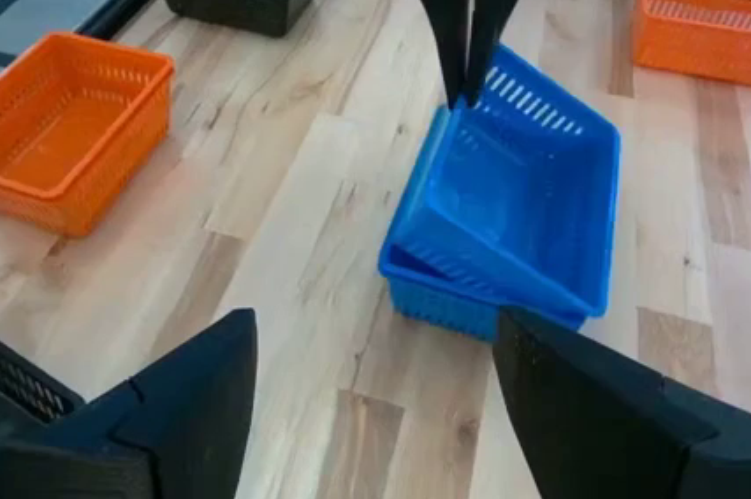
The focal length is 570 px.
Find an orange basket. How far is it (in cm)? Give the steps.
Pixel: (48, 139)
Endpoints: (0, 75), (129, 176)
Size in the image = √((129 - 0)² + (176 - 75)²) = 164 px
Real size ≈ 12.1 cm
Depth = focal length · real size / size in the image = 570 · 12.1 / 164 = 42.1 cm
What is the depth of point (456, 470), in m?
0.31
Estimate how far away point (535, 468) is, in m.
0.09
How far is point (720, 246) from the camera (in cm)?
40.7
